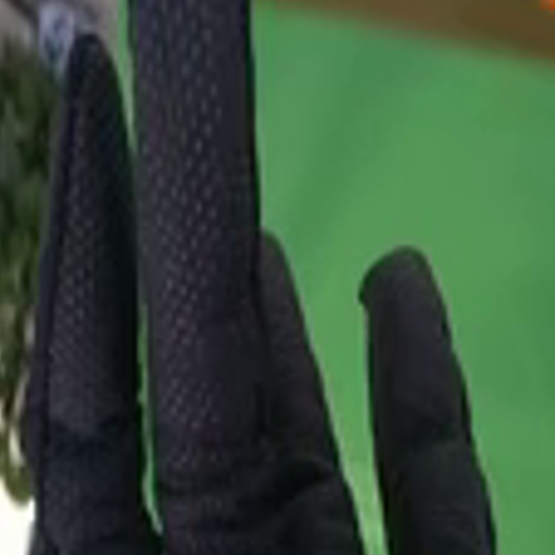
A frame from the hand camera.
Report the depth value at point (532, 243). 1053 mm from the camera.
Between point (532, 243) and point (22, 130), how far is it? I'd say 2468 mm.
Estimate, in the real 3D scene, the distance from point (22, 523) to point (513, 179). Straight line: 3226 mm.
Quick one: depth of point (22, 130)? Roughly 2771 mm from the viewpoint.
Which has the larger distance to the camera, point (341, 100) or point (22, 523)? The more distant is point (22, 523).
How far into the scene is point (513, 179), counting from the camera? Somewhere near 1066 mm.
